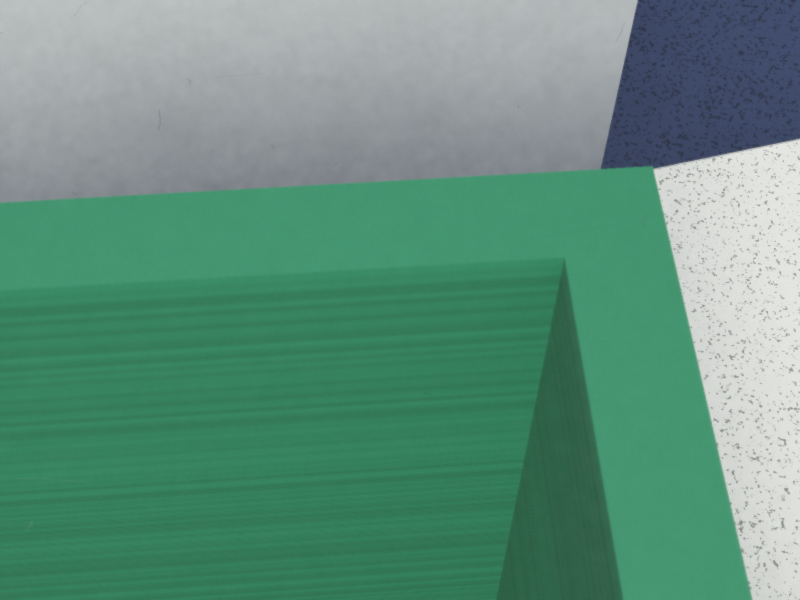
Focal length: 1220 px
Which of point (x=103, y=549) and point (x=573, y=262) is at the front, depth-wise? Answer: point (x=573, y=262)
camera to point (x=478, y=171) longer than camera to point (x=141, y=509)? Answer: Yes.
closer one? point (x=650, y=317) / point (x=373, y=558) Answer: point (x=650, y=317)
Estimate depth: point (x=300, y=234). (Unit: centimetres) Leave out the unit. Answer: 15.0
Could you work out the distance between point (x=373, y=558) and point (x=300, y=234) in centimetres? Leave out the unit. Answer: 9.9
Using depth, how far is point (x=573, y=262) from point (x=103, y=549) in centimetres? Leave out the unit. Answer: 11.3
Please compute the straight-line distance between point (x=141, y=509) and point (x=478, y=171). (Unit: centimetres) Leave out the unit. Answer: 71.6
